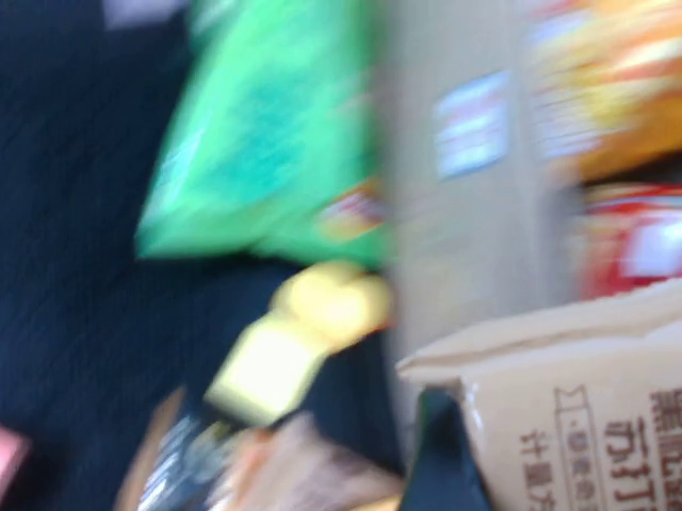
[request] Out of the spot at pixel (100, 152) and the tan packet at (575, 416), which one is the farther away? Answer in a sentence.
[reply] That's the spot at pixel (100, 152).
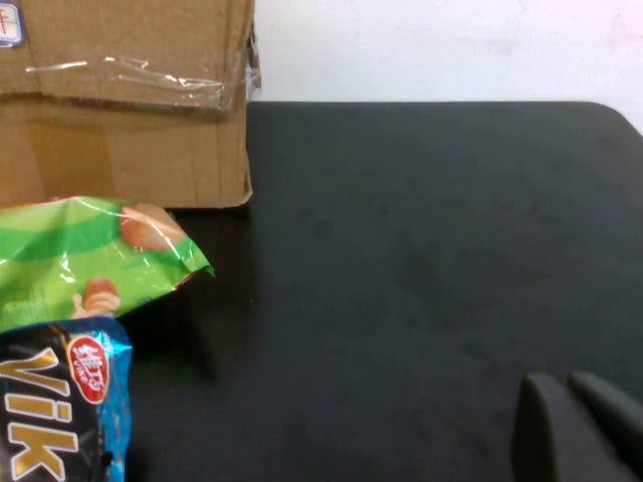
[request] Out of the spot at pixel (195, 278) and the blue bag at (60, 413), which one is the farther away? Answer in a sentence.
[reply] That's the spot at pixel (195, 278).
